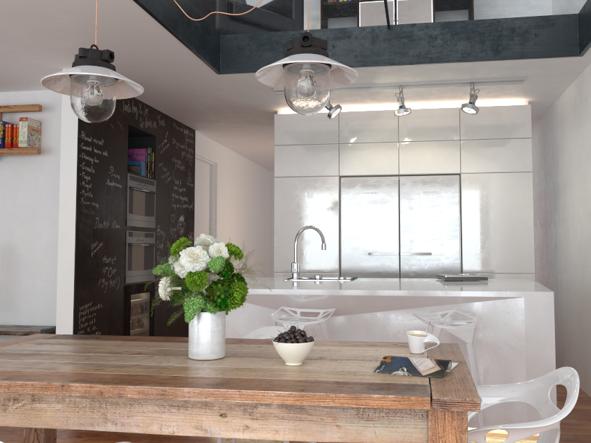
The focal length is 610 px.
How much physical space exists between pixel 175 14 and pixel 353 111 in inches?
91.4

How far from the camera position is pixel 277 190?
5931 millimetres

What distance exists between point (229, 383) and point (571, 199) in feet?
13.9

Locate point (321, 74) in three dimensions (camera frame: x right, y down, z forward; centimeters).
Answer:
(9, -52, 215)

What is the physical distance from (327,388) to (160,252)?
15.3ft

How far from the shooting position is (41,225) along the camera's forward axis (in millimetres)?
5323

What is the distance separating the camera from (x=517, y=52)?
4366 mm

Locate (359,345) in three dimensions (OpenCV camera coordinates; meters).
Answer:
(0.26, 0.50, 2.50)

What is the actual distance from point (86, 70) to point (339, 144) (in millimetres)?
3794

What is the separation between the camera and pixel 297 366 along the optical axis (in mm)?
2042

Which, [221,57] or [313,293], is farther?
[221,57]

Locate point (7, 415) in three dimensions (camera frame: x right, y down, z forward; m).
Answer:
(-0.87, 0.59, 1.90)

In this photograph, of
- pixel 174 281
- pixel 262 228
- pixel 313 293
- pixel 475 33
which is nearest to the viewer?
pixel 174 281

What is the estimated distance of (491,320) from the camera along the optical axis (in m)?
3.67

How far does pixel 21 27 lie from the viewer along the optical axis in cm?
386

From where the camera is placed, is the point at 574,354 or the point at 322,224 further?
the point at 322,224

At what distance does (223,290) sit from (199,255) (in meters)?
0.15

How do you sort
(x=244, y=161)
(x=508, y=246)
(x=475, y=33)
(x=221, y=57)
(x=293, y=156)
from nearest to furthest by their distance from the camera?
(x=475, y=33), (x=221, y=57), (x=508, y=246), (x=293, y=156), (x=244, y=161)

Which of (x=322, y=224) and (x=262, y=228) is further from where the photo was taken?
(x=262, y=228)

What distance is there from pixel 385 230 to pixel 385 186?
41 cm

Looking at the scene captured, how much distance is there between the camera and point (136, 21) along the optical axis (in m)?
3.75

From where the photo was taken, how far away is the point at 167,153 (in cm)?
634

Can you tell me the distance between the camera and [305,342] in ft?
6.66
